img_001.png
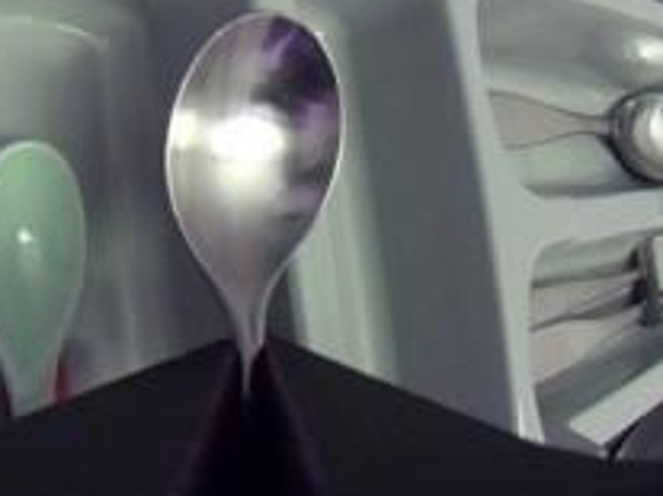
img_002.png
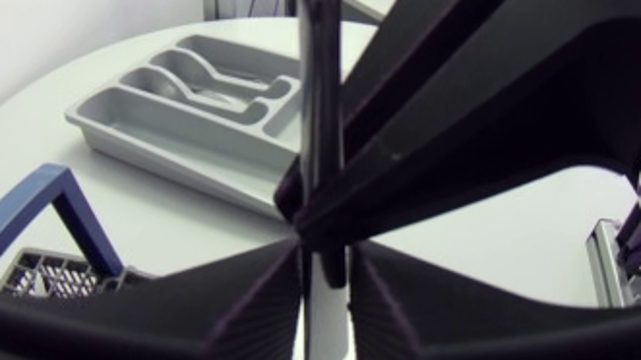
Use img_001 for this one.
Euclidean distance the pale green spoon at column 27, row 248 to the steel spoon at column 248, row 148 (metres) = 0.048
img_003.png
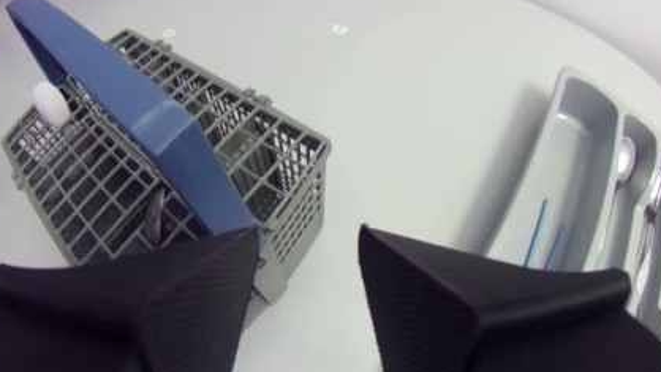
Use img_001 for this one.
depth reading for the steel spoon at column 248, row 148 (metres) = 0.108
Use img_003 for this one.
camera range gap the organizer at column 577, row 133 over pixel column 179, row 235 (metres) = 0.179
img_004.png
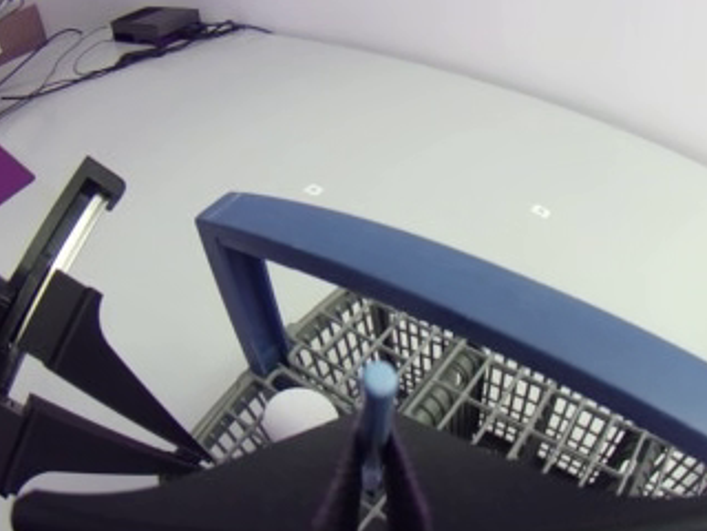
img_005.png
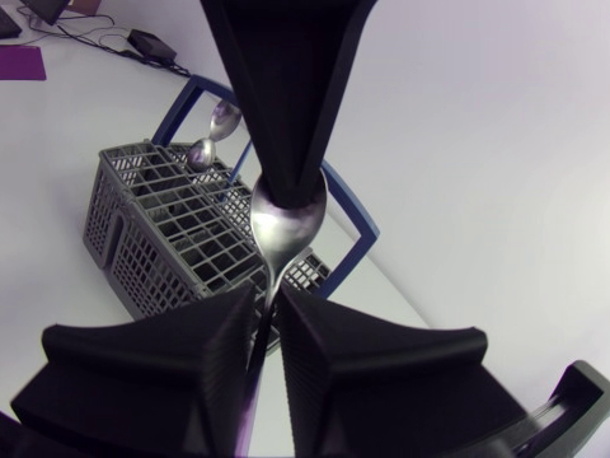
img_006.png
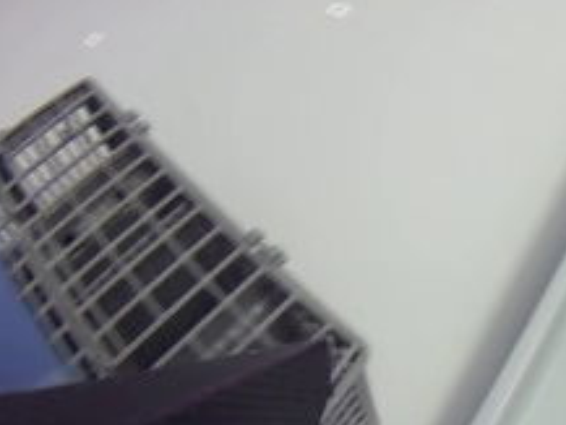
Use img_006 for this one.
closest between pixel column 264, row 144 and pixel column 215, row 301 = pixel column 215, row 301
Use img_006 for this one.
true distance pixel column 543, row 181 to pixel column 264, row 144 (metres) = 0.192
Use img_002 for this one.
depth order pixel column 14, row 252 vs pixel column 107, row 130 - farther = pixel column 107, row 130
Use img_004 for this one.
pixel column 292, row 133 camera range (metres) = 0.619
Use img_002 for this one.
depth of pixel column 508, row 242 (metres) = 0.435
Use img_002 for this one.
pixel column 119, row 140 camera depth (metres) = 0.458
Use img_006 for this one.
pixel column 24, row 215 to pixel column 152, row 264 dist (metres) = 0.078
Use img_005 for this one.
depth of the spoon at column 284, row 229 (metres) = 0.108
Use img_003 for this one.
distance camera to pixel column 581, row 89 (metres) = 0.321
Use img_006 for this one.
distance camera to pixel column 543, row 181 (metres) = 0.353
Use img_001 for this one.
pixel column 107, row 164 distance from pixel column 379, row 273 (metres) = 0.067
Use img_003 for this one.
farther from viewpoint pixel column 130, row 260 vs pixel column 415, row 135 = pixel column 415, row 135
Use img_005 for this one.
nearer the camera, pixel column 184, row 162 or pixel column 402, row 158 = pixel column 184, row 162
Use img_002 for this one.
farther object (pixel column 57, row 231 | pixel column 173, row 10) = pixel column 173, row 10
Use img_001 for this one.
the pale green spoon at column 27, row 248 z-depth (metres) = 0.124
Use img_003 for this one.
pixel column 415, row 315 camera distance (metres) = 0.068
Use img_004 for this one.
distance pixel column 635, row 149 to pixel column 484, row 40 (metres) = 0.278
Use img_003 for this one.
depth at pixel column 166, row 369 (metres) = 0.050
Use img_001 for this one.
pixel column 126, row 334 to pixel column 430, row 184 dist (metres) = 0.072
